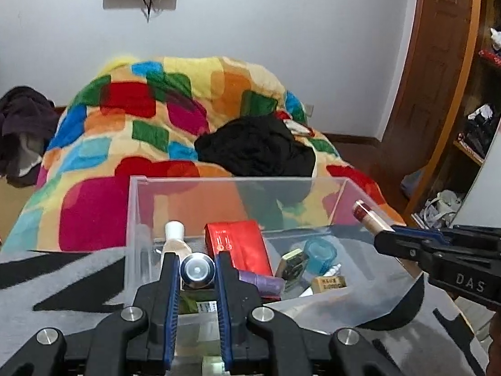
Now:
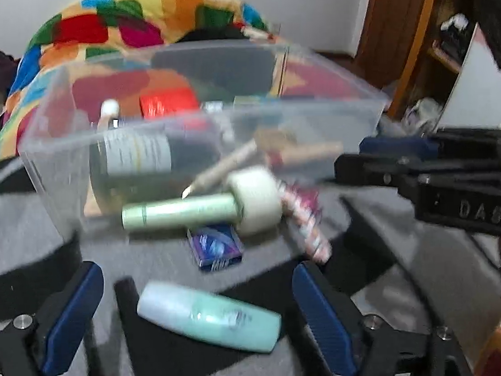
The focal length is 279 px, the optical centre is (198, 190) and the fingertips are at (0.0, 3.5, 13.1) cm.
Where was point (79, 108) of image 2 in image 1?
[143, 221]
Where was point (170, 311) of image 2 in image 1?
out of view
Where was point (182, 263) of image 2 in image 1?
out of view
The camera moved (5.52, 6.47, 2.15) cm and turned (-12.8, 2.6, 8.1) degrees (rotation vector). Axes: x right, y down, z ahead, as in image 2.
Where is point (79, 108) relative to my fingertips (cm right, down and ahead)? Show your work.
In image 1: (143, 221)
Lens distortion: too large to triangulate
Depth by eye ~ 26.7 cm
Right of the camera ~ -12.7 cm
Down from the camera ~ -8.7 cm
Offset = (right, down, depth) - fingertips = (-12.7, -8.7, 26.7) - (0.0, 3.5, 13.1) = (-12.7, -12.2, 13.6) cm
Is that point where the fingertips would close? no
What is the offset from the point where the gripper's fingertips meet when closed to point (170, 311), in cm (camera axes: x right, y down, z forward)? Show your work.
In image 1: out of view, so can't triangulate
Depth by eye ~ 12.6 cm
Right of the camera ~ -1.4 cm
Down from the camera ~ 5.9 cm
Offset = (right, down, depth) - fingertips = (-1.4, 5.9, 12.6) - (0.0, 3.5, 13.1) = (-1.4, 2.4, -0.5) cm
Is that point where the fingertips would close? no
